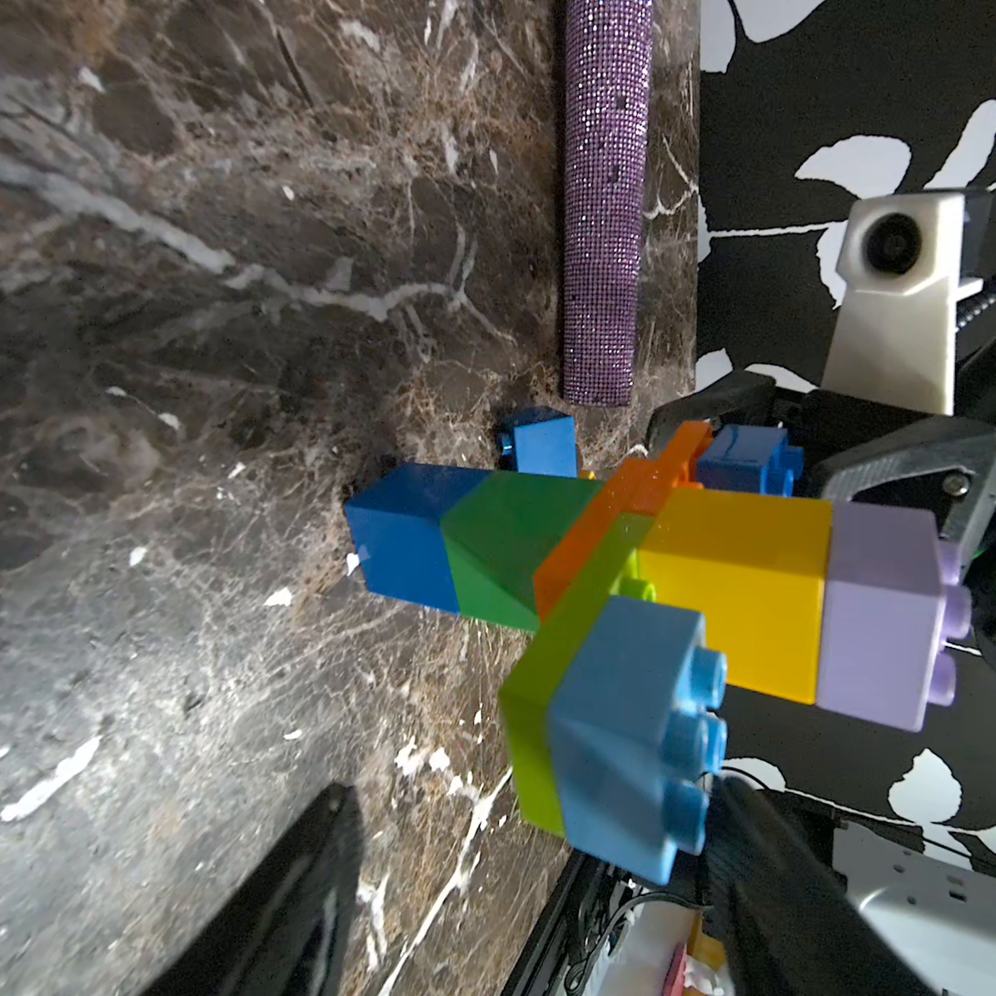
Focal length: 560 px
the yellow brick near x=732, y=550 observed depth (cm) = 12.7
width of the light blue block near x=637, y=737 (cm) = 3.0
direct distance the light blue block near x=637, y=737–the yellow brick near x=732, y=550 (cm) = 5.3
